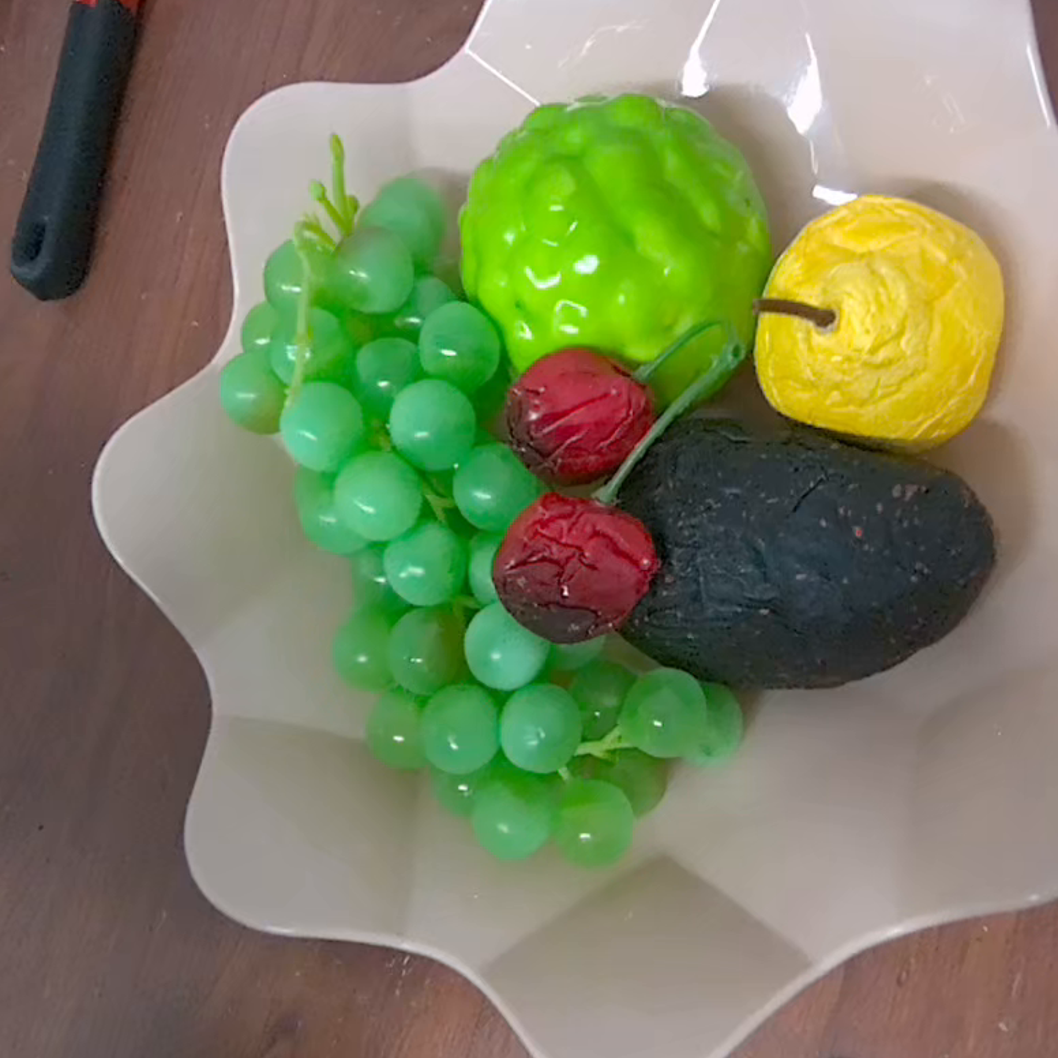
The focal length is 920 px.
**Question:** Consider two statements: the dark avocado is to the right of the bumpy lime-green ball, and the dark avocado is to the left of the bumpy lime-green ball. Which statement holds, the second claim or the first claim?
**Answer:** the first claim

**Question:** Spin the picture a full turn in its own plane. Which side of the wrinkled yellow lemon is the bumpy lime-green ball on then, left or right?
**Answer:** left

